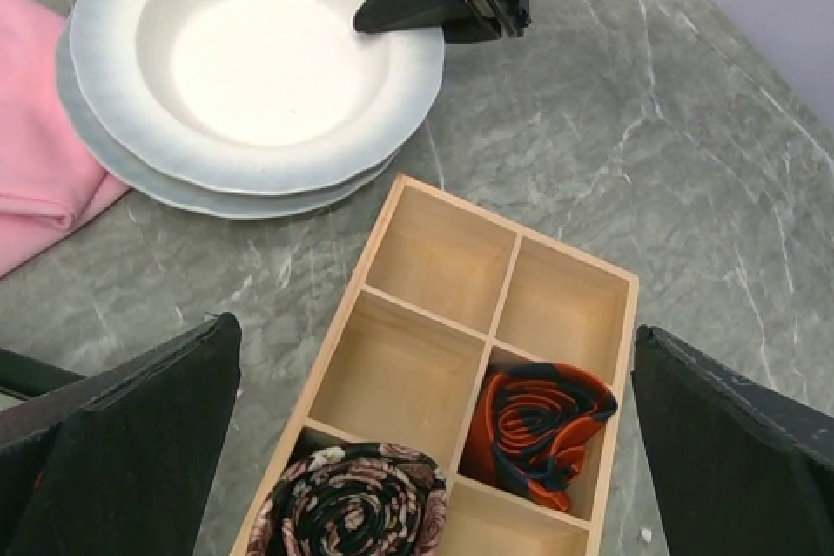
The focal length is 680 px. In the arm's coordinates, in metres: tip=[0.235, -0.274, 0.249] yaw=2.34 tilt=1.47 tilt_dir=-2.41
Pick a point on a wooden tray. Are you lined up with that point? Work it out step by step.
Wooden tray: pixel (458, 291)
Spot straight below the gripper: (308, 518)
Error right in the image ~ 0.078 m
Error up in the image ~ 0.151 m
Image right, in the arm's axes = (cos(yaw), sin(yaw)) = (cos(2.34), sin(2.34)) = (-0.696, 0.718)
Image up, in the arm's axes = (-sin(yaw), cos(yaw)) = (-0.718, -0.696)
Move = error right * image right + error up * image up = 0.078 * (-0.696, 0.718) + 0.151 * (-0.718, -0.696) = (-0.163, -0.049) m
New position = tip + move = (0.235, -0.274) + (-0.163, -0.049) = (0.072, -0.323) m
Distance to move = sqrt((-0.163)**2 + (-0.049)**2) = 0.170 m
Lined up (within 0.02 m)? 0.170 >= 0.02, so no
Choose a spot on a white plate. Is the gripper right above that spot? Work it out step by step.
White plate: pixel (223, 61)
Spot straight below the gripper: (308, 518)
Error right in the image ~ -0.089 m
Error up in the image ~ 0.266 m
Image right, in the arm's axes = (cos(yaw), sin(yaw)) = (cos(2.34), sin(2.34)) = (-0.696, 0.718)
Image up, in the arm's axes = (-sin(yaw), cos(yaw)) = (-0.718, -0.696)
Move = error right * image right + error up * image up = -0.089 * (-0.696, 0.718) + 0.266 * (-0.718, -0.696) = (-0.129, -0.249) m
New position = tip + move = (0.235, -0.274) + (-0.129, -0.249) = (0.106, -0.523) m
Distance to move = sqrt((-0.129)**2 + (-0.249)**2) = 0.280 m
Lined up (within 0.02 m)? 0.280 >= 0.02, so no
